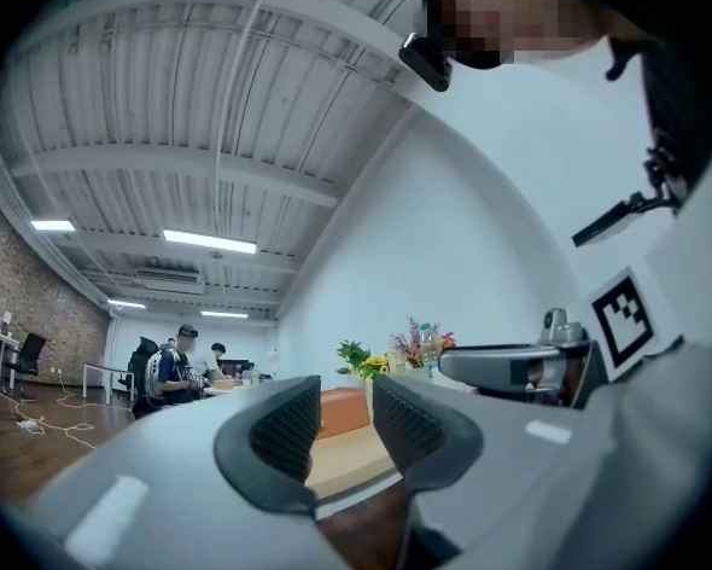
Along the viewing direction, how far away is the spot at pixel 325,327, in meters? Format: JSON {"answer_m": 2.444}
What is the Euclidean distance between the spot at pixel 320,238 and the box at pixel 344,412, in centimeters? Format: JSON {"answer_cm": 259.9}
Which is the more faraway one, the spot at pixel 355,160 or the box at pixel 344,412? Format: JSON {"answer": "spot at pixel 355,160"}
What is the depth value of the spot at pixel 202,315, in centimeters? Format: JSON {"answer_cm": 402.9}
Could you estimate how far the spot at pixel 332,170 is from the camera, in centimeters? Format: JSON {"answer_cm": 211.7}
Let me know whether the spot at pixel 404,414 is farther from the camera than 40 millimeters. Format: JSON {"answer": true}
